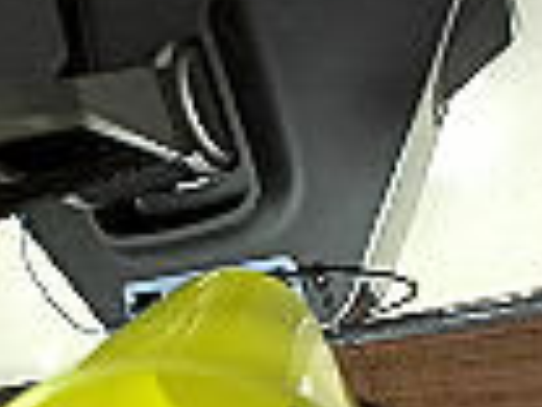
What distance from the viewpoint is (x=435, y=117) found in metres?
0.471

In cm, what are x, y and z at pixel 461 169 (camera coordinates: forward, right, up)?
(69.9, 27.9, 5.0)

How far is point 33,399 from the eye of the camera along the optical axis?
10.6cm

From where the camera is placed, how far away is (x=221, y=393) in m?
0.161

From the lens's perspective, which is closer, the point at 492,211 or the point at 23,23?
the point at 23,23

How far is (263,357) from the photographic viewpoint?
4.44 inches

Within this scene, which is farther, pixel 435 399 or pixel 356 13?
pixel 435 399

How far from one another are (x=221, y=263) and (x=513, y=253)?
1.509 ft

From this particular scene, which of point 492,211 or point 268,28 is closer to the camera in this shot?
point 268,28

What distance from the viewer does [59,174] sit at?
1.010 feet

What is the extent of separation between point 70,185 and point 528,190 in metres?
0.619

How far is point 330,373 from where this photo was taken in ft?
0.418

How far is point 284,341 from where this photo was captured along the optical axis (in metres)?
0.128

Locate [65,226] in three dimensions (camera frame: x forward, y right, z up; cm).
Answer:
(57.9, -25.6, -2.9)

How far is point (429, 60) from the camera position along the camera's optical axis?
391 millimetres

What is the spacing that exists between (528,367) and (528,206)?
0.918 ft

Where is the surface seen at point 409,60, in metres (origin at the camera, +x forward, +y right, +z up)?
(0.397, 0.115, 0.120)

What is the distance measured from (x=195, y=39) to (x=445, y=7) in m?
0.212

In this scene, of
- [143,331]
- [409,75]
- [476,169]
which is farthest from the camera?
[476,169]

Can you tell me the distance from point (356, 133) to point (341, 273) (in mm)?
130

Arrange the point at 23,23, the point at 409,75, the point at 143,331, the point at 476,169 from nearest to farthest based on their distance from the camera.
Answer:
the point at 143,331
the point at 409,75
the point at 23,23
the point at 476,169

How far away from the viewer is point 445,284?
0.748m

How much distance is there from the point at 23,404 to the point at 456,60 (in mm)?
435
